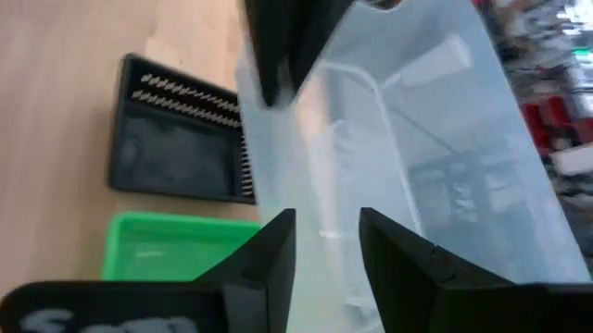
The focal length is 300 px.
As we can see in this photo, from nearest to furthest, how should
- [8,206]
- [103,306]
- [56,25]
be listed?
[103,306], [8,206], [56,25]

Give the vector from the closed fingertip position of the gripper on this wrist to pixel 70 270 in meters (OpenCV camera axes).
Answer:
(-0.178, 0.057, 0.110)

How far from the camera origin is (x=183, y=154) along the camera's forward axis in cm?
30.2

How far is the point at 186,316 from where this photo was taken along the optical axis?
36mm

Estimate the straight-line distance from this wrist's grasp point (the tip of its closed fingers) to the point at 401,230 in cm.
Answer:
3.1

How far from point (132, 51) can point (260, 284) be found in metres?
0.318

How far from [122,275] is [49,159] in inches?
4.15

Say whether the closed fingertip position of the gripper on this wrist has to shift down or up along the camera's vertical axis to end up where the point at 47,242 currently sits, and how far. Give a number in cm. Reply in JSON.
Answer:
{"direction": "down", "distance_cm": 3.5}

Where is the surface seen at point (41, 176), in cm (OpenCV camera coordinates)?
(-19.1, 0.6, 22.1)

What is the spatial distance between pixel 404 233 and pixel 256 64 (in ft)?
0.254

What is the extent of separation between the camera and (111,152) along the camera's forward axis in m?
0.210

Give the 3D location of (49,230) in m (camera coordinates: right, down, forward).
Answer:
(-0.181, 0.046, 0.216)

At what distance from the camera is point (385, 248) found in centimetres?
8.0

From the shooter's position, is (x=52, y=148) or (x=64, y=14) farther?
(x=64, y=14)

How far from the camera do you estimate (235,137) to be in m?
0.353

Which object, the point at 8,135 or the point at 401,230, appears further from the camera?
the point at 8,135

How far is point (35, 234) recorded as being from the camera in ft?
0.690

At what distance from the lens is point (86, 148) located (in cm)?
24.6

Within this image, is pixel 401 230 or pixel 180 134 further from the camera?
pixel 180 134

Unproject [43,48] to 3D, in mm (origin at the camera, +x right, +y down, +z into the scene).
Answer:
(-209, -98, 243)

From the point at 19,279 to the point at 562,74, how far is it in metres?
4.106

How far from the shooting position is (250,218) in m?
0.344

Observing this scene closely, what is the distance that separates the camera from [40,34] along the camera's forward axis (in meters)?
0.245

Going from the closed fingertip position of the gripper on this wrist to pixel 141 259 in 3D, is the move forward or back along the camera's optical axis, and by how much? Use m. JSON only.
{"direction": "forward", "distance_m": 0.140}

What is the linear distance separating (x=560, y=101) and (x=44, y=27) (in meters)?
4.032

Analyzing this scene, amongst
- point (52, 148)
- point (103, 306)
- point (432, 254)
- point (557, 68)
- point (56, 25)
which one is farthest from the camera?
point (557, 68)

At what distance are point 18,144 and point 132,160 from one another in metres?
0.075
